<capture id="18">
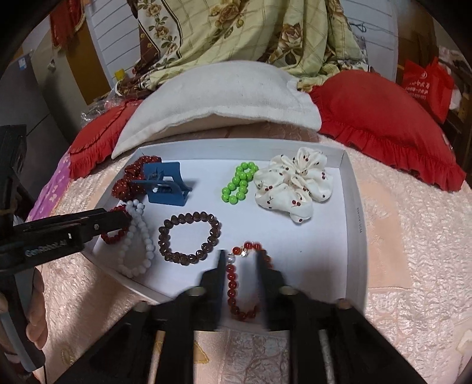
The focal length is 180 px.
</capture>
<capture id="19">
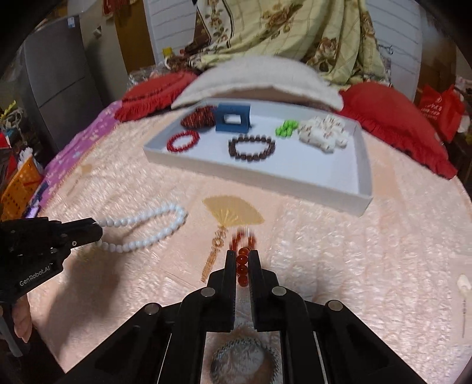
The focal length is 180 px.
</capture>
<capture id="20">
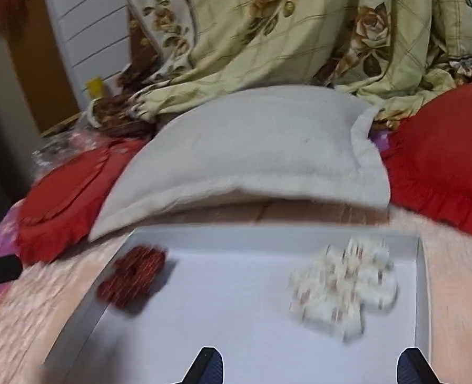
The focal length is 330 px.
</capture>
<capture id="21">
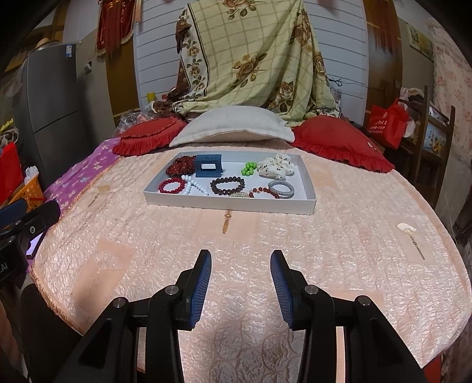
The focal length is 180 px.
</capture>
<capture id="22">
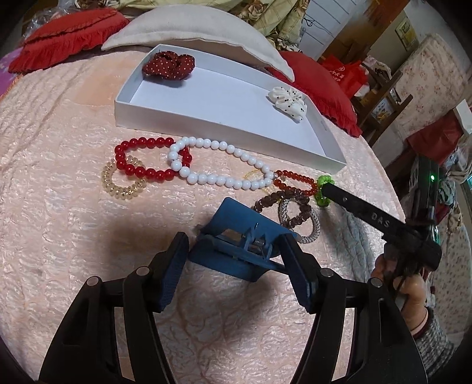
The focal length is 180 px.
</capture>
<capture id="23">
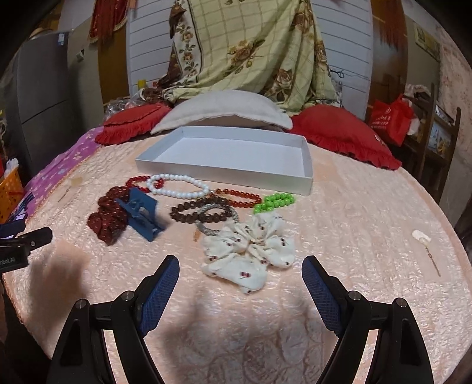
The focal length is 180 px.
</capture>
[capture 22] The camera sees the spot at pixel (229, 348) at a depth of 10.1 cm.
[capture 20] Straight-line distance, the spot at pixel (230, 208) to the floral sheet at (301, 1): 58.0 cm.
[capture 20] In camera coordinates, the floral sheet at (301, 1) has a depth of 69.7 cm.
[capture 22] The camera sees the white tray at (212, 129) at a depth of 17.7 cm.
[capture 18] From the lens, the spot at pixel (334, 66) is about 52.8 cm away.
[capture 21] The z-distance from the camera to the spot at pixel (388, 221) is 28.3 cm.
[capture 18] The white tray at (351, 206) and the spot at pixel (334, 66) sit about 78.4 cm from each other.
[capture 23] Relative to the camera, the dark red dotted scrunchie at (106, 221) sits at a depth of 18.9 cm.
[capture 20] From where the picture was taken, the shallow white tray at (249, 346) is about 24.5 cm away.
